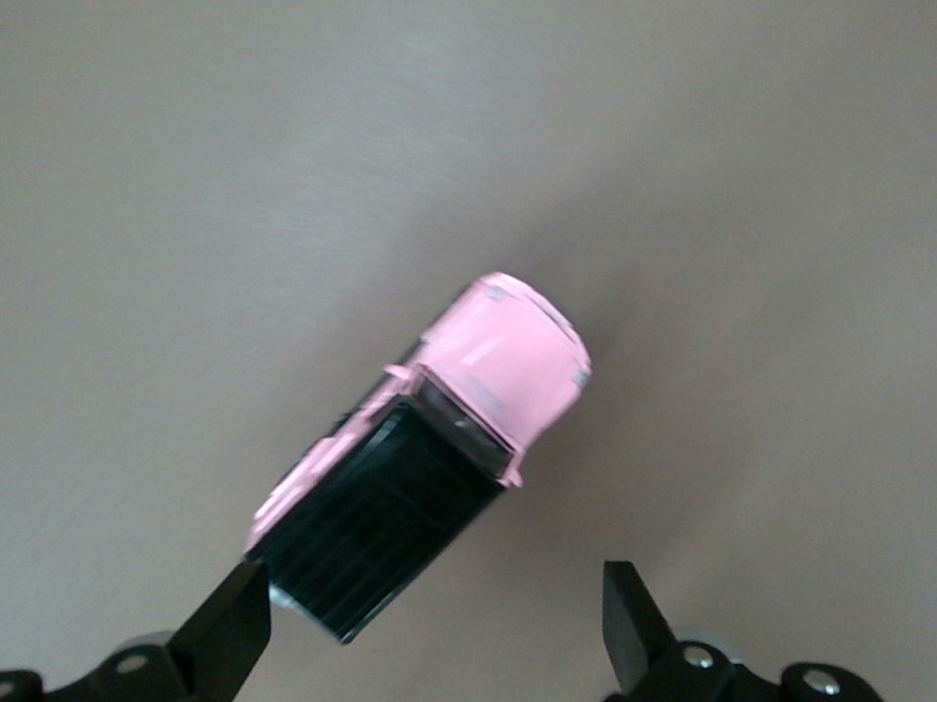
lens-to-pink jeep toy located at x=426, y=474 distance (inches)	6.6
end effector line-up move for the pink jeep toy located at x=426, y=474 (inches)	left: 0.1; up: 1.1
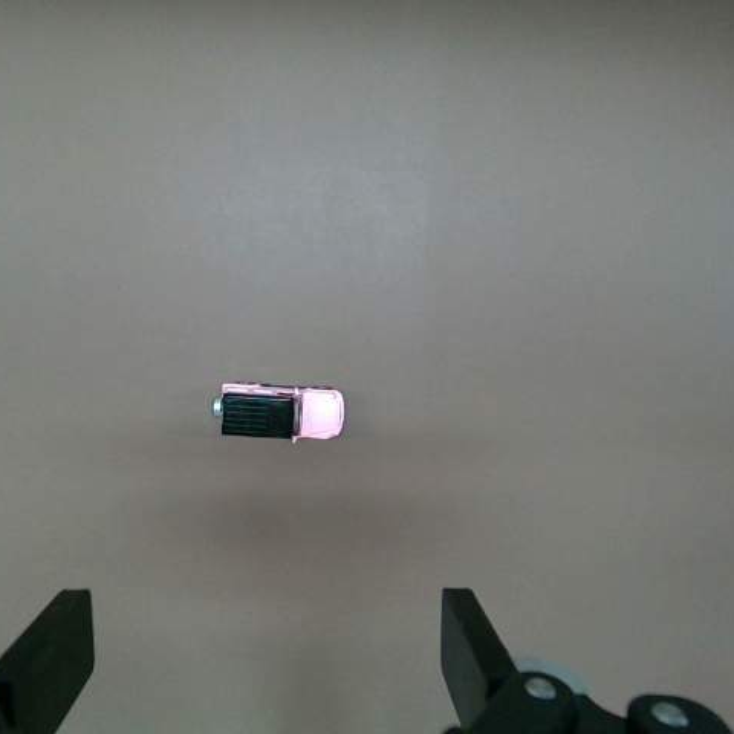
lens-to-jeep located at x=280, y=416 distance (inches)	23.0
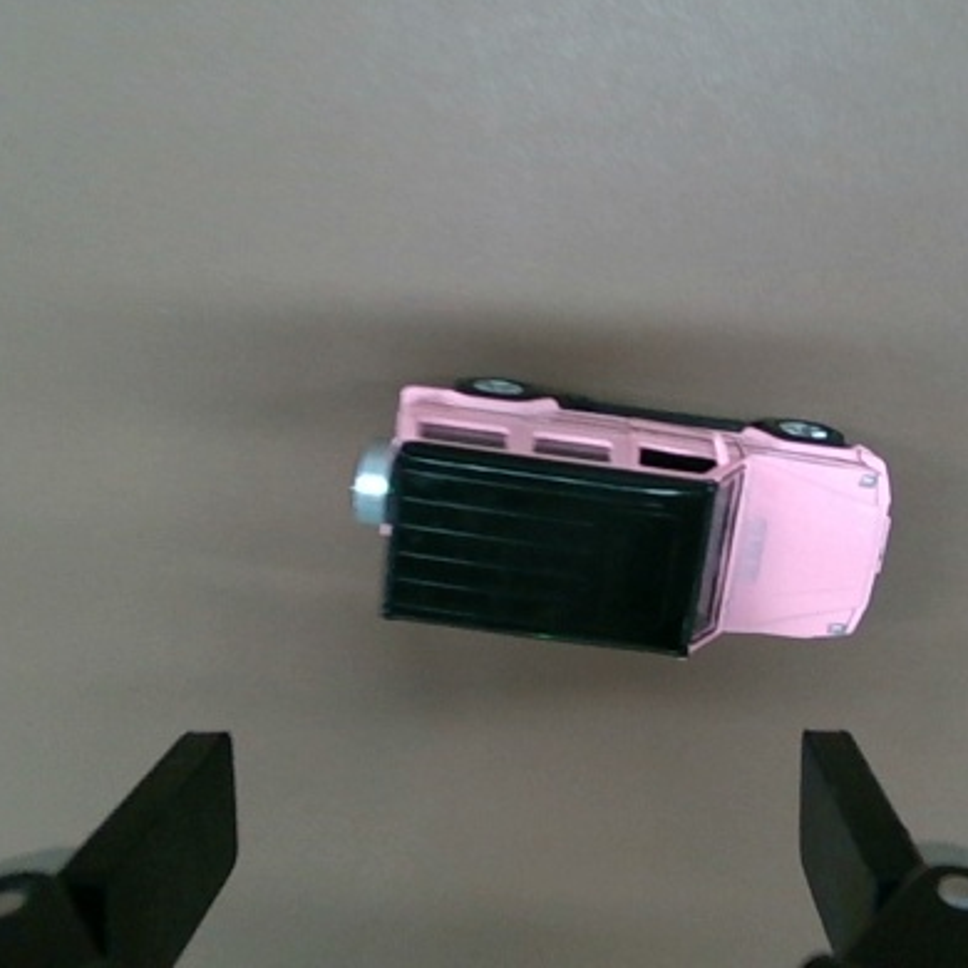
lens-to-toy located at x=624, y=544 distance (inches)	8.4
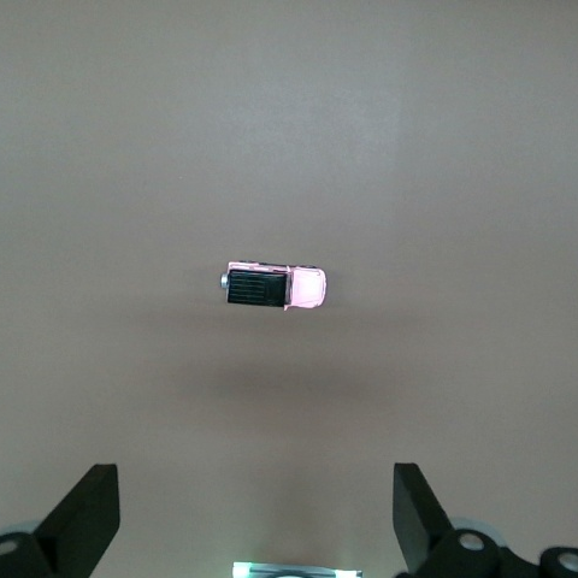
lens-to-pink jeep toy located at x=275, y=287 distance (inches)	22.5
